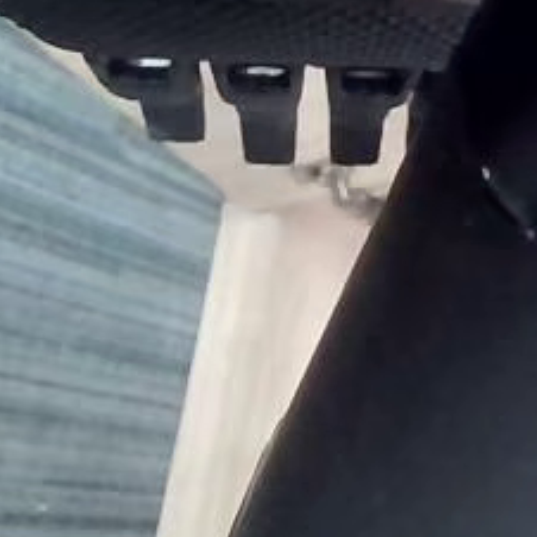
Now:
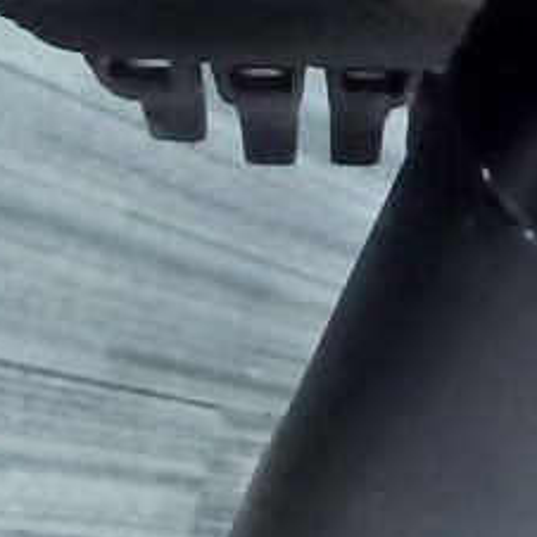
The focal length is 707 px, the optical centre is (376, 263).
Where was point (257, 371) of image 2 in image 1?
[47, 505]
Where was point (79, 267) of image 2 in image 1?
out of view
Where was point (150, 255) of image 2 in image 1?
out of view
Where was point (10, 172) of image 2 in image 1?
out of view
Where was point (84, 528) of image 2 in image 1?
out of view
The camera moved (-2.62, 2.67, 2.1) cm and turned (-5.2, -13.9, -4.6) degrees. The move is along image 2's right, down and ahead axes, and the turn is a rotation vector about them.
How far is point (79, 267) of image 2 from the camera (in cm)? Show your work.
In image 1: out of view, so can't triangulate
Depth ≈ 49.9 cm
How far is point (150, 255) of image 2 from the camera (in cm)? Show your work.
In image 1: out of view, so can't triangulate
Depth ≈ 52.9 cm
